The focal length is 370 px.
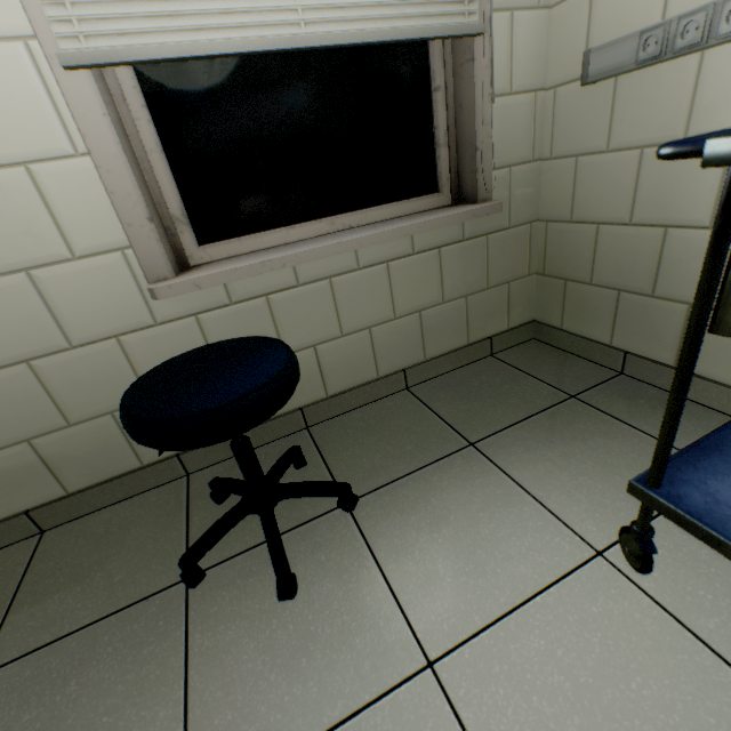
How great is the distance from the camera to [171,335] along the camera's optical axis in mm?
1261

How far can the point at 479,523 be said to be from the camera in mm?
1051

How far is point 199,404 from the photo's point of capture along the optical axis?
760mm

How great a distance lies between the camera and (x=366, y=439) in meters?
1.47

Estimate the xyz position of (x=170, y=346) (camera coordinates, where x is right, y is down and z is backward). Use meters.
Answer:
(-0.68, -0.07, -1.27)

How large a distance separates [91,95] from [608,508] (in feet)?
5.83

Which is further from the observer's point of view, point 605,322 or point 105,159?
point 605,322

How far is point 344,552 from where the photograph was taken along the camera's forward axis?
1.04 meters

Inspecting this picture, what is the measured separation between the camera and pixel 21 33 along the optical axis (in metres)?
0.88

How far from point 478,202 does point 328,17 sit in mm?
810

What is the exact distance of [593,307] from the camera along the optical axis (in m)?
1.60

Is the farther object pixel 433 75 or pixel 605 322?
pixel 605 322

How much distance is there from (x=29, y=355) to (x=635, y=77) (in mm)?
2119

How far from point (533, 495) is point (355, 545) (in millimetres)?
554

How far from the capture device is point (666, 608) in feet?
2.61

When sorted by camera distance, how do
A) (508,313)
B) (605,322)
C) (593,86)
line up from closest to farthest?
(593,86) < (605,322) < (508,313)

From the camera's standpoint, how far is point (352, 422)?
1.58m

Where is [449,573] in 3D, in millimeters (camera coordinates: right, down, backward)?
(216, 536, -939)

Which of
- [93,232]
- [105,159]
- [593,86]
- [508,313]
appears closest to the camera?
[105,159]

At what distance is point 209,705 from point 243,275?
1.10m

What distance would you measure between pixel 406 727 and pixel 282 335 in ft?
3.79

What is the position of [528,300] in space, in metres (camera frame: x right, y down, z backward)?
(0.84, -0.33, -1.88)
